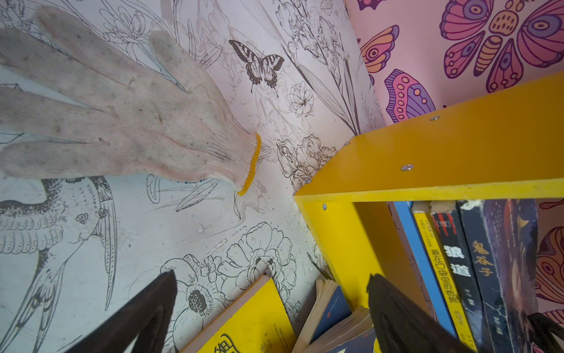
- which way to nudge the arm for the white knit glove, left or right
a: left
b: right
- a: left
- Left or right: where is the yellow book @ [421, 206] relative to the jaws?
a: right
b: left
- a: right
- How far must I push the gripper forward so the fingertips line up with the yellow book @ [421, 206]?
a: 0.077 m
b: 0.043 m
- a: 0.077 m
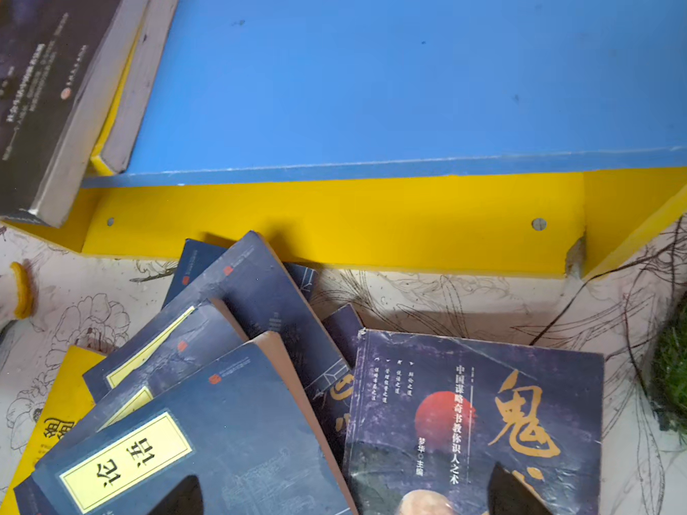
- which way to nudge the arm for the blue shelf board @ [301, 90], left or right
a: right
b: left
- b: left
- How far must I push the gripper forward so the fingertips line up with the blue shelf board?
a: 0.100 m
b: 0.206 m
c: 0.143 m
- c: 0.143 m
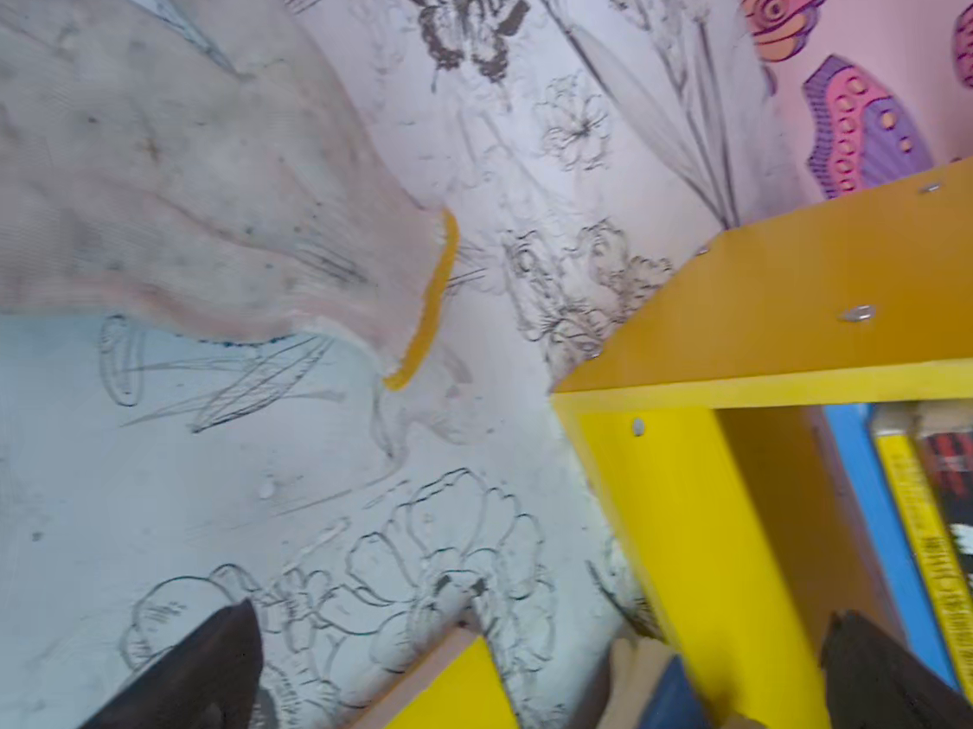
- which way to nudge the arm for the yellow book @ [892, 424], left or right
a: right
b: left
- a: right
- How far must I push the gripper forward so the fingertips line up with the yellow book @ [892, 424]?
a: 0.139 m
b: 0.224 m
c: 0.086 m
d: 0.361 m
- c: 0.086 m
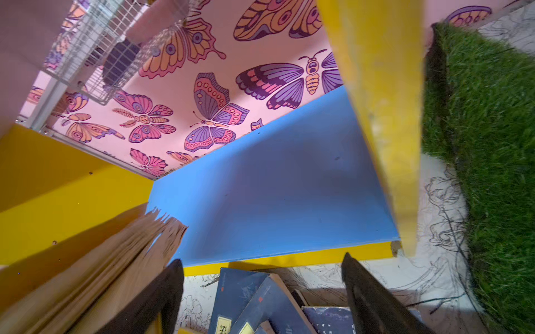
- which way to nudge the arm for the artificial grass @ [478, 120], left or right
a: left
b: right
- b: right
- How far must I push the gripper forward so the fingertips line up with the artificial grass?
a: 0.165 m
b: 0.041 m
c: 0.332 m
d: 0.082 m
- a: 0.165 m
